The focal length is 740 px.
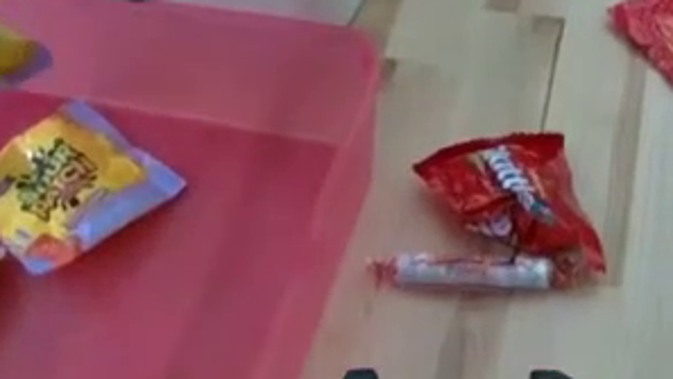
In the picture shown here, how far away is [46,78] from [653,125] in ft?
0.993

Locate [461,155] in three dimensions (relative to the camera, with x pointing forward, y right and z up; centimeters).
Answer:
(32.7, 5.6, 1.5)

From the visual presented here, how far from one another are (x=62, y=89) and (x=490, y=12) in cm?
22.8

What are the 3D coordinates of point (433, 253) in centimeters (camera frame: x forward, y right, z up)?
(31.7, 4.3, -2.8)

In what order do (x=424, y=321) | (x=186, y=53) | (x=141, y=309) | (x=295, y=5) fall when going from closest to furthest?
(x=424, y=321), (x=141, y=309), (x=186, y=53), (x=295, y=5)

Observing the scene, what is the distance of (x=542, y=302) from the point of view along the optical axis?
0.969 feet

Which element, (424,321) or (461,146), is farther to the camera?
(461,146)

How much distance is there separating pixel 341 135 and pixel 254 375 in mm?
122

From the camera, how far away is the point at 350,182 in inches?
11.87

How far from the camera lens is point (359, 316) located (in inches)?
11.97

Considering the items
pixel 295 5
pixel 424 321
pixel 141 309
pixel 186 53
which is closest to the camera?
pixel 424 321

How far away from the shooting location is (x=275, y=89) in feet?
1.142

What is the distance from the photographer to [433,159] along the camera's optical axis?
328 millimetres

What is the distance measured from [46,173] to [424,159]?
17.5cm

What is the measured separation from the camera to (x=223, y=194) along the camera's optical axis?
0.351 meters

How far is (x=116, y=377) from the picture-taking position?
0.994 feet

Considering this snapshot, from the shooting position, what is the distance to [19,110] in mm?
400

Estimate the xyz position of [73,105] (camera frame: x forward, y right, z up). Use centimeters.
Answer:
(38.2, -13.0, 4.1)

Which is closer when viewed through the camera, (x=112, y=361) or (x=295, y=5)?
(x=112, y=361)

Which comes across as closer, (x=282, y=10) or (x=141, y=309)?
(x=141, y=309)

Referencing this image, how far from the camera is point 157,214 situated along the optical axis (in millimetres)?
350

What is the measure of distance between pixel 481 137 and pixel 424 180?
0.147ft

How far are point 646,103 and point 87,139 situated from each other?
0.883 ft
